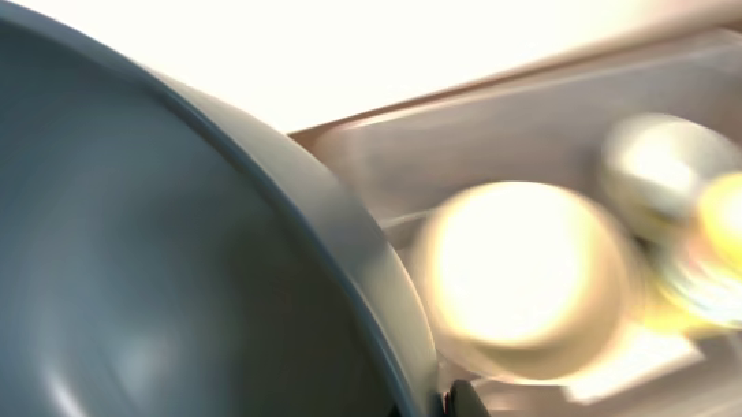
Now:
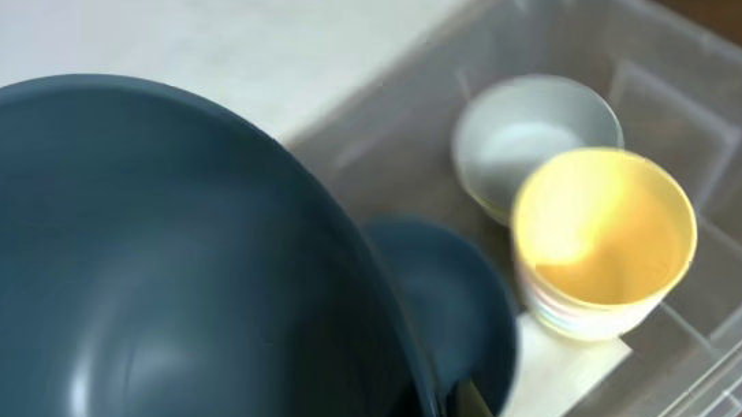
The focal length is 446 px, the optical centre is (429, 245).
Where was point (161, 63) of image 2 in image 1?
out of view
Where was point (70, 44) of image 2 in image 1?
out of view
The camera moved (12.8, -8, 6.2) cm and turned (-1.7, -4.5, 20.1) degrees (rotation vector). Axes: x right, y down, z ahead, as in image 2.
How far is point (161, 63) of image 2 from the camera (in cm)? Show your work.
Same point in image 1: out of view, so can't triangulate
Depth by eye ~ 34.1 cm
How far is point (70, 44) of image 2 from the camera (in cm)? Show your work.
Same point in image 1: out of view, so can't triangulate
Depth by eye ~ 29.6 cm
